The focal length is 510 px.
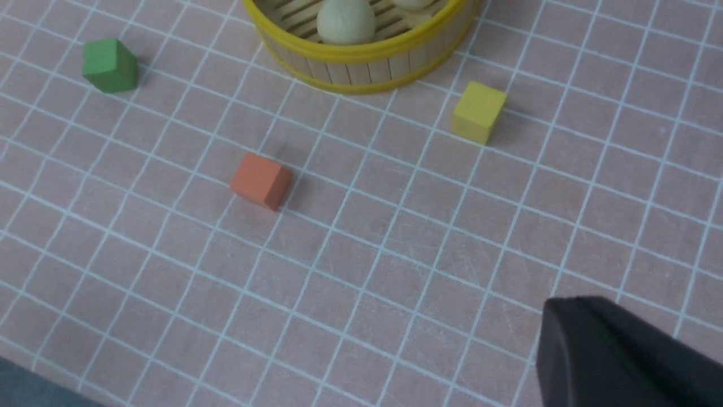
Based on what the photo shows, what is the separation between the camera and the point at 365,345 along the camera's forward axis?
0.422 m

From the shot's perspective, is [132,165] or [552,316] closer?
[552,316]

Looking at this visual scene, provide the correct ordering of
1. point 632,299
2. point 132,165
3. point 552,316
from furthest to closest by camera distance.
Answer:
point 132,165 > point 632,299 > point 552,316

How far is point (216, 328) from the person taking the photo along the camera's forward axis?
17.40 inches

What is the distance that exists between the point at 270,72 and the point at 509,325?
324 millimetres

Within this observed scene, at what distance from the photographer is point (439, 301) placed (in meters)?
0.425

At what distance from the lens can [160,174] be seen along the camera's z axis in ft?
1.615

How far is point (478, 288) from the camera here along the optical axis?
425 mm

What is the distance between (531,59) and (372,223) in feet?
0.700

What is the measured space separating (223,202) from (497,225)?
24.8cm

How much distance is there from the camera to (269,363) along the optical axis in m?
0.429

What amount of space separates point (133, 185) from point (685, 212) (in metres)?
0.492

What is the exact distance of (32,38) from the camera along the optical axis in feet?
1.835

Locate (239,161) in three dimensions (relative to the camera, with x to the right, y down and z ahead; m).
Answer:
(-0.125, -0.048, 0.484)

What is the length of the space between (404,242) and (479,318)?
8.8 cm

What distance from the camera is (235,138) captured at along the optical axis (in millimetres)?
492

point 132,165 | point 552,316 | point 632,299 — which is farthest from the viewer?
point 132,165

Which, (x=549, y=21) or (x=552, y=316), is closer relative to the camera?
(x=552, y=316)

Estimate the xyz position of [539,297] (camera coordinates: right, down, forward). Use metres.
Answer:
(0.136, 0.069, 0.418)

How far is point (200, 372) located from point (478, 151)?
1.006ft

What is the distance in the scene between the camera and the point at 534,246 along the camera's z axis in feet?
1.409

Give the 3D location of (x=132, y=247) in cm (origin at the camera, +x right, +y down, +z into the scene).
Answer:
(-22.1, 3.2, 47.4)

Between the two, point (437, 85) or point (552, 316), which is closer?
point (552, 316)
